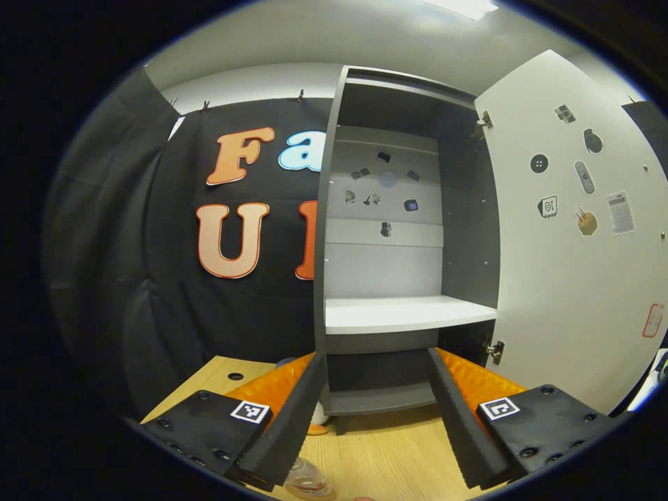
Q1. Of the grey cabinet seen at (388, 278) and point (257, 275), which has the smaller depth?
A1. The grey cabinet seen at (388, 278).

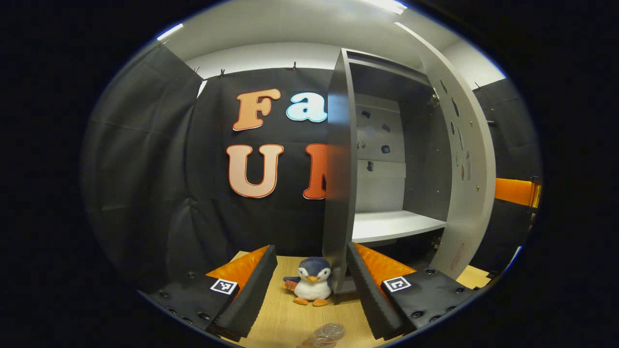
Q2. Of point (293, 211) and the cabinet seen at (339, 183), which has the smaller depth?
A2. The cabinet seen at (339, 183).

